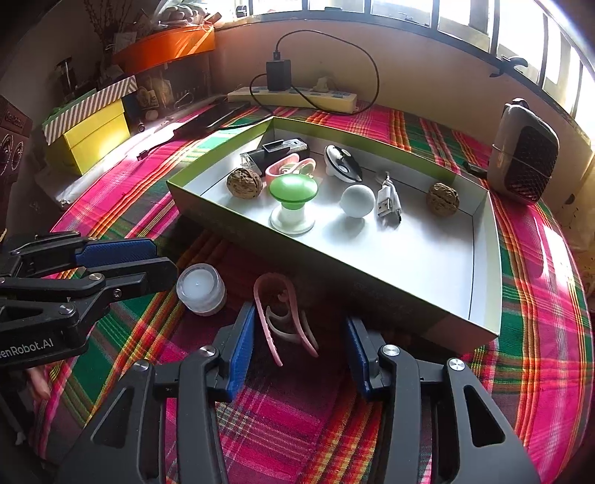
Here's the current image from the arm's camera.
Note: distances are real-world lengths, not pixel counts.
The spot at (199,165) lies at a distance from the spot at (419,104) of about 46.8cm.
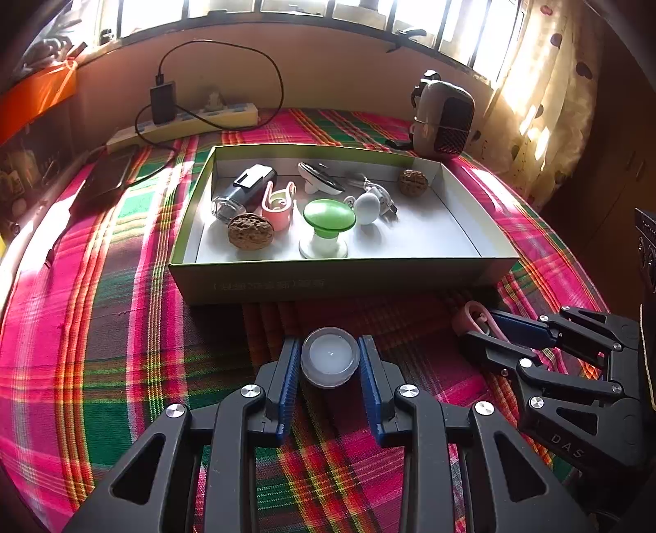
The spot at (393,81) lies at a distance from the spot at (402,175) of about 41.0cm.
